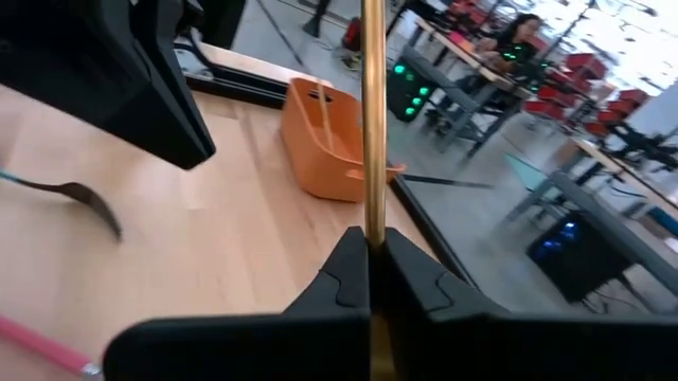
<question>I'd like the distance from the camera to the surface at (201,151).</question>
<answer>14.5 cm.</answer>
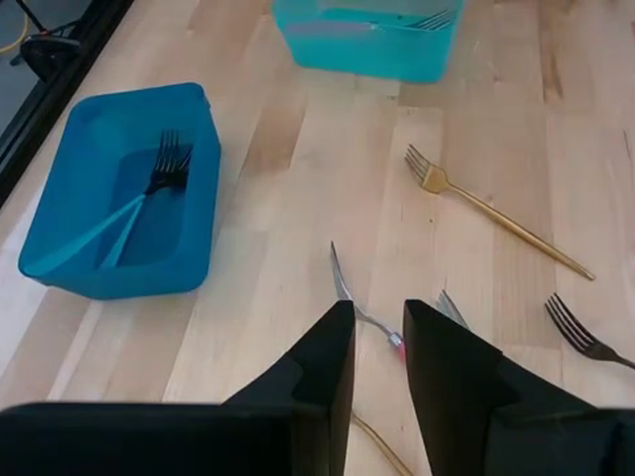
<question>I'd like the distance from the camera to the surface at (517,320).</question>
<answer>30.9 cm.</answer>
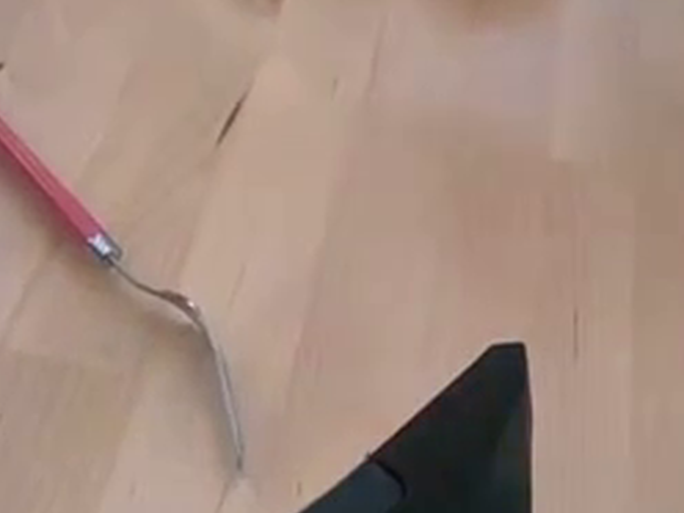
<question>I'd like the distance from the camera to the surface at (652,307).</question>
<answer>39.7 cm.</answer>
